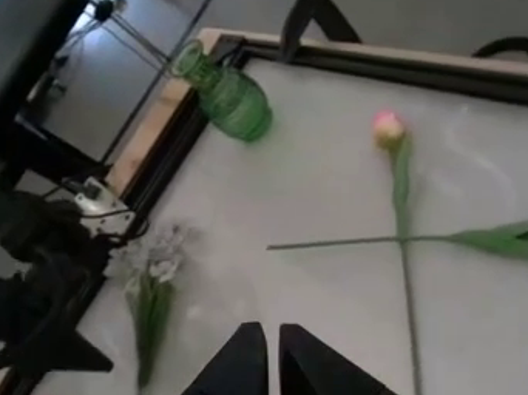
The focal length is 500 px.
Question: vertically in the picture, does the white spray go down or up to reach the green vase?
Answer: up

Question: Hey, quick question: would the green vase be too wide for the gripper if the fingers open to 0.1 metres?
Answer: No.

